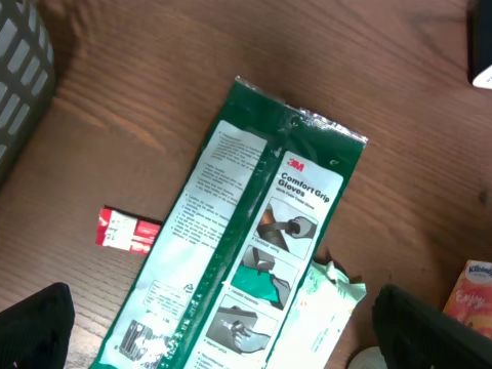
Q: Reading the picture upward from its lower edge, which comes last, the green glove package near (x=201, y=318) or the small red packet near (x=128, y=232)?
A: the small red packet
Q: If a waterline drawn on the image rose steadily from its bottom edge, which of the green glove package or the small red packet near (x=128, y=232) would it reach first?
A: the green glove package
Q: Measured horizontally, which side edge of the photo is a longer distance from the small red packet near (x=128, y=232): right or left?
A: right
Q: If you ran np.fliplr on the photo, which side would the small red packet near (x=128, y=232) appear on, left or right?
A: right
